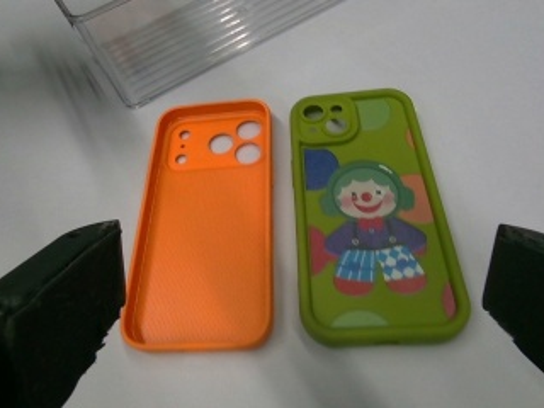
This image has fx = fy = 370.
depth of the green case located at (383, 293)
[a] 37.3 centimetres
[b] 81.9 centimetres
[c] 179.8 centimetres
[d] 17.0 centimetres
d
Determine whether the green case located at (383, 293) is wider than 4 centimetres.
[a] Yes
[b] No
a
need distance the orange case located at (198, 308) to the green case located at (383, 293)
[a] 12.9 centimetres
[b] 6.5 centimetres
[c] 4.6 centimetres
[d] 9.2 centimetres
d
